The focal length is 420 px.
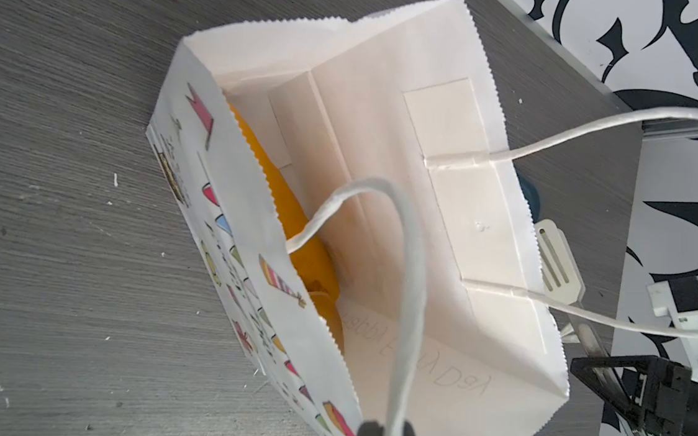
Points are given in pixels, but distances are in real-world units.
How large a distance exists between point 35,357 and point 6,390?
26 millimetres

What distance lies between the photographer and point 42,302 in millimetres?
332

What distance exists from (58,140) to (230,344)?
21.2cm

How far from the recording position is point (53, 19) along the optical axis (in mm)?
329

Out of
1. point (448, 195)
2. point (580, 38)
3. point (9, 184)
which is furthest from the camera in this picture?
point (580, 38)

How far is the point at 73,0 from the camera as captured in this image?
1.099ft

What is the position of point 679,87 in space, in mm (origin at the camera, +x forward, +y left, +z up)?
(707, -595, 219)

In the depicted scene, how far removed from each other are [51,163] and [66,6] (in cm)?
11.3

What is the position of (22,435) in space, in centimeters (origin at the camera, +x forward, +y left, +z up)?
(33.0, 24.1, -15.1)

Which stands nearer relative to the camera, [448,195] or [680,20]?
[448,195]

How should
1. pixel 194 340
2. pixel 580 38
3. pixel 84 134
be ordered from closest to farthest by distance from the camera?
1. pixel 84 134
2. pixel 194 340
3. pixel 580 38

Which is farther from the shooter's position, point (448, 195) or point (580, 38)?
point (580, 38)

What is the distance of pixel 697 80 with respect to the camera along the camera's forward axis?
68.1cm

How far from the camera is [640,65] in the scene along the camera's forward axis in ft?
2.245

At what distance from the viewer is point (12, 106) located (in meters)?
0.319

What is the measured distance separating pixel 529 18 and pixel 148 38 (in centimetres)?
55.2

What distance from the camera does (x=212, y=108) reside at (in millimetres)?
151

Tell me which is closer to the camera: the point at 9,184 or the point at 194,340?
the point at 9,184

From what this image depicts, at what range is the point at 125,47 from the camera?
354 millimetres

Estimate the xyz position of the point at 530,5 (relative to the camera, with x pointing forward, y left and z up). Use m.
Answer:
(0.626, -0.283, 0.307)

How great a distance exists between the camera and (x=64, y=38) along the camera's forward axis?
0.333 metres

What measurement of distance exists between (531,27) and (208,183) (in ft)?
2.057

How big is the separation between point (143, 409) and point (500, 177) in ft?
1.131
